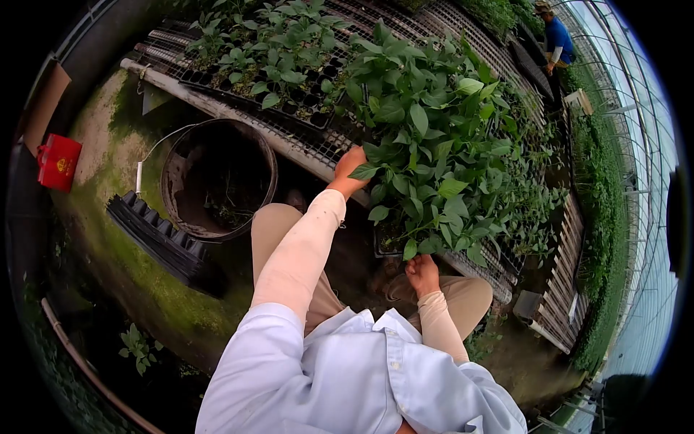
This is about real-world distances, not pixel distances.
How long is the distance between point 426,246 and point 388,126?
323 mm

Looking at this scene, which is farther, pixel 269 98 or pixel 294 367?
pixel 269 98

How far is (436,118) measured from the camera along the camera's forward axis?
1.411 feet

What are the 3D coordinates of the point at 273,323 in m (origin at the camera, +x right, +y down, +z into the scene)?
(-0.082, 0.114, 0.222)

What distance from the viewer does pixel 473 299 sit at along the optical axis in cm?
49.4

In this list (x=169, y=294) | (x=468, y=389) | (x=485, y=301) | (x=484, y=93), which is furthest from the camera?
(x=169, y=294)

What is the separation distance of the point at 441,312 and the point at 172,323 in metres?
1.071

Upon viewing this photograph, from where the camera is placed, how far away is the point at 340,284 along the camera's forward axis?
2.761 ft

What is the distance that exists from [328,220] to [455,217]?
0.767ft

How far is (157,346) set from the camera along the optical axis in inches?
26.59

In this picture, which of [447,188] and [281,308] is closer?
[281,308]

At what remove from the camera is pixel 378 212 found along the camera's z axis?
0.470 metres

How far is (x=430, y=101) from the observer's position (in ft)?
1.120

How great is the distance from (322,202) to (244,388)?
0.300 meters

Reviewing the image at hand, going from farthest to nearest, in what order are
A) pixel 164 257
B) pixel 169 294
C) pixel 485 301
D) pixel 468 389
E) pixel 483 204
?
pixel 169 294 → pixel 485 301 → pixel 483 204 → pixel 164 257 → pixel 468 389

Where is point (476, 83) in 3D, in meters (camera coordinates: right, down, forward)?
(0.265, -0.282, 0.332)

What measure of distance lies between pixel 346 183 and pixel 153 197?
35.32 inches

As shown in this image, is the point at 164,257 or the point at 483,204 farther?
the point at 483,204

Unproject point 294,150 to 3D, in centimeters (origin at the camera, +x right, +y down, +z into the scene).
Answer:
(-14.2, -19.1, 56.7)

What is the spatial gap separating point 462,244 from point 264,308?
36.7cm

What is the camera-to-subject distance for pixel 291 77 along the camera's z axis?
0.380 m

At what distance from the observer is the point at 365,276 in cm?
87.7

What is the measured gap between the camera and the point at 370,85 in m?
0.418
